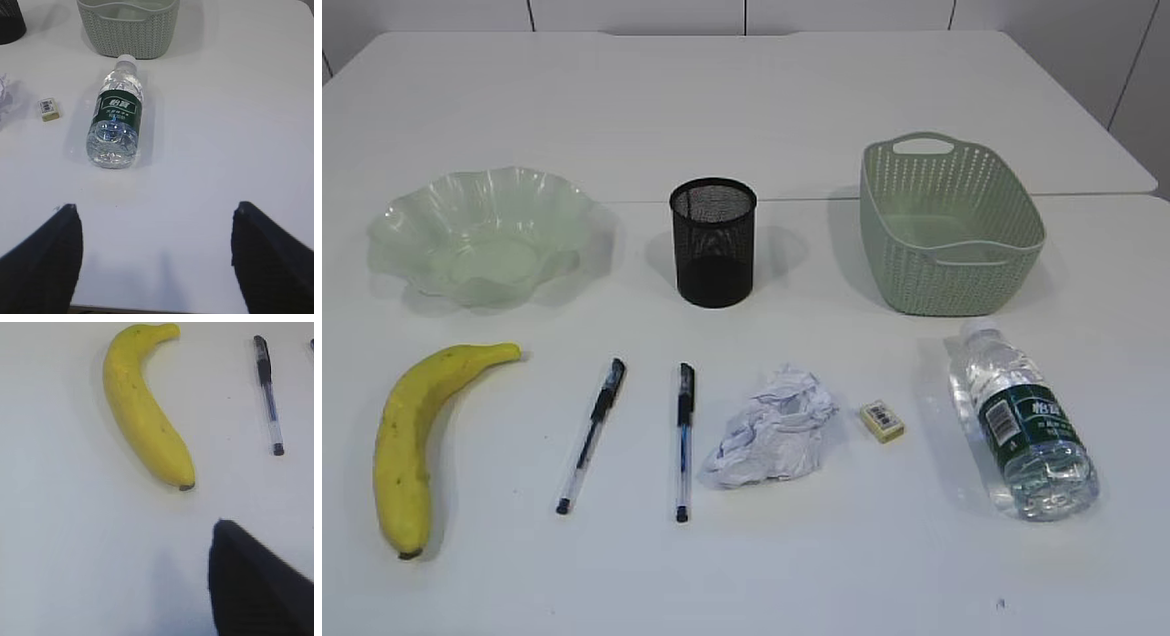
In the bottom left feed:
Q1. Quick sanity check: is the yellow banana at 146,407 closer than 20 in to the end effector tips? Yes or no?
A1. yes

